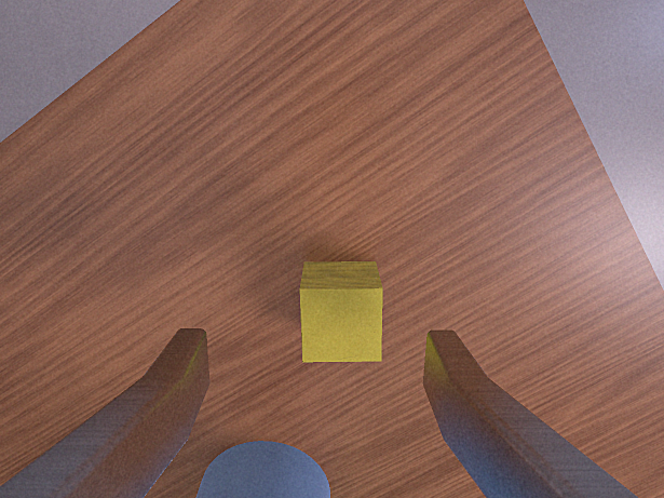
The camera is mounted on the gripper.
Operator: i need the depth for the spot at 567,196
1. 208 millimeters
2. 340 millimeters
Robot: 1
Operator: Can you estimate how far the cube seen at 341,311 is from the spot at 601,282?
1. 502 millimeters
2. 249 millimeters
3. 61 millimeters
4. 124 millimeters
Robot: 4
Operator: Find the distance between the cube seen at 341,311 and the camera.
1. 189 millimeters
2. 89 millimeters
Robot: 1
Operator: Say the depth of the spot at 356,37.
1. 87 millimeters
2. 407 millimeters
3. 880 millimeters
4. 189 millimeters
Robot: 4
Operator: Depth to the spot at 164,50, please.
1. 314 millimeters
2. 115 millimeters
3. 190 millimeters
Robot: 3
